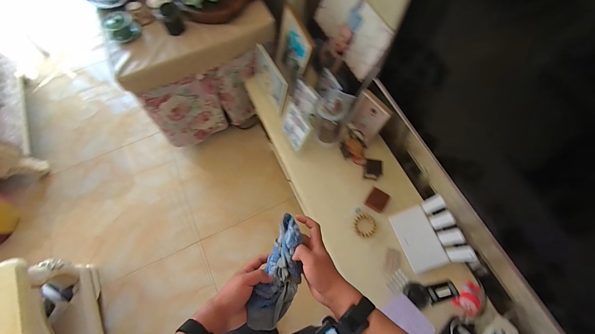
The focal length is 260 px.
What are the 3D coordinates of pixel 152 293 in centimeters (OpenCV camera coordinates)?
(-76.8, 67.0, 138.3)

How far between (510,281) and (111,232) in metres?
1.936

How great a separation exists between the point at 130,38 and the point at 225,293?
1.182 m

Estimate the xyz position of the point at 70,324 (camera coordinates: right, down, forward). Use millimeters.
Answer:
(-1076, 750, 1240)

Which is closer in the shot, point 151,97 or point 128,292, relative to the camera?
point 151,97

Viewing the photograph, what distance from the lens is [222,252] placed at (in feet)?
4.967

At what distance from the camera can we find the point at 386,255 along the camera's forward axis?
1007mm

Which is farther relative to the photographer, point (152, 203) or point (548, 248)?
point (152, 203)

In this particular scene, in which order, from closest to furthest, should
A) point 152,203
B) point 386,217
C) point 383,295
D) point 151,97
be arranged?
point 383,295 < point 386,217 < point 151,97 < point 152,203

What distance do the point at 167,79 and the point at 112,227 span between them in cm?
96.6

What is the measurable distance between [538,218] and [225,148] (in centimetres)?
163.7

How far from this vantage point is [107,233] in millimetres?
1512

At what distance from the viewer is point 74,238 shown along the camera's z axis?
1459 millimetres

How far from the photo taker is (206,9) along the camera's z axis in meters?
1.121

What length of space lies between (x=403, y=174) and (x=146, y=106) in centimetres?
123.0

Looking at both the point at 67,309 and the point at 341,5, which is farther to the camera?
the point at 67,309

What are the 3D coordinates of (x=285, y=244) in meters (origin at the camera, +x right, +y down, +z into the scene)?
(-0.023, 0.149, 0.504)

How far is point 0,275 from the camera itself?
41.09 inches

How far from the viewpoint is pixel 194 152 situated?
67.06 inches

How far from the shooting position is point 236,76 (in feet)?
4.421

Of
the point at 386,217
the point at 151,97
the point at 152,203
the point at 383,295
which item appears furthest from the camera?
the point at 152,203

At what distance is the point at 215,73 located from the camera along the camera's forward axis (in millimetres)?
1242

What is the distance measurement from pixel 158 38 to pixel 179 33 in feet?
0.309
